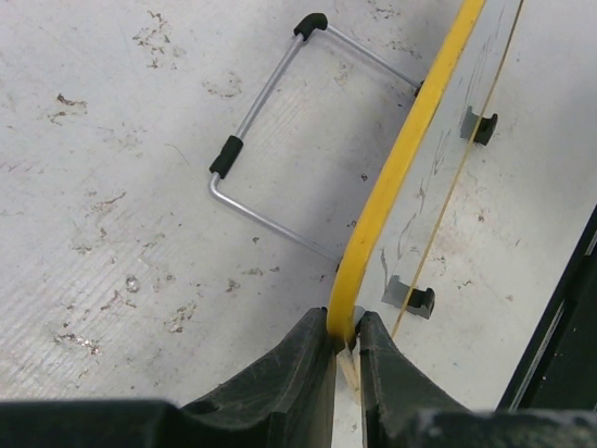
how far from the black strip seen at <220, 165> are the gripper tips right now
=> Measured at the fingertips, my distance to the black strip seen at <220, 165> is 18.2 centimetres.
